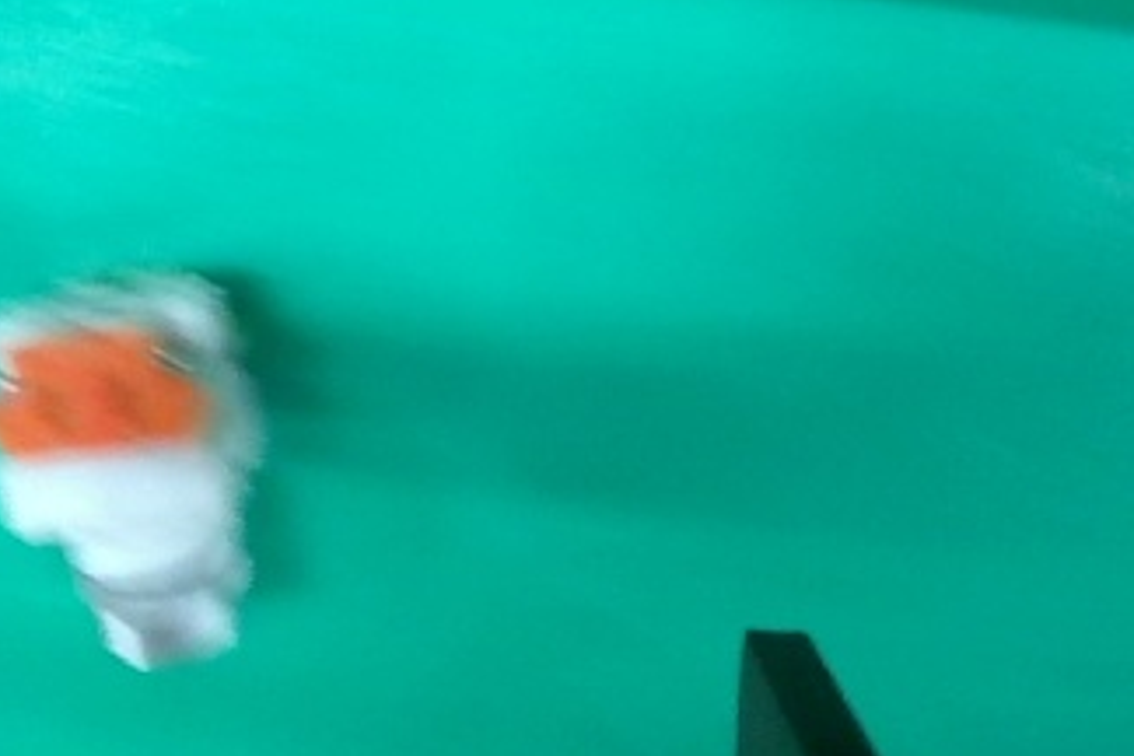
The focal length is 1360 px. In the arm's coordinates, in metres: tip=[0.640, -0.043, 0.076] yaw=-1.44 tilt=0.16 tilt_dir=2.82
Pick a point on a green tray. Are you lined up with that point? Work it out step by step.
Green tray: pixel (964, 278)
Going straight down, the gripper lands at: (402, 438)
Offset right in the image ~ 0.095 m
Offset up in the image ~ 0.031 m
Image right, in the arm's axes = (cos(yaw), sin(yaw)) = (cos(-1.44), sin(-1.44)) = (0.130, -0.991)
Image up, in the arm's axes = (-sin(yaw), cos(yaw)) = (0.991, 0.130)
Move = offset right * image right + offset up * image up = 0.095 * (0.130, -0.991) + 0.031 * (0.991, 0.130) = (0.043, -0.090) m
New position = tip + move = (0.640, -0.043) + (0.043, -0.090) = (0.683, -0.133) m
Length of the move = sqrt(0.043**2 + (-0.090)**2) = 0.100 m
Lined up (within 0.02 m)? 0.100 >= 0.02, so no
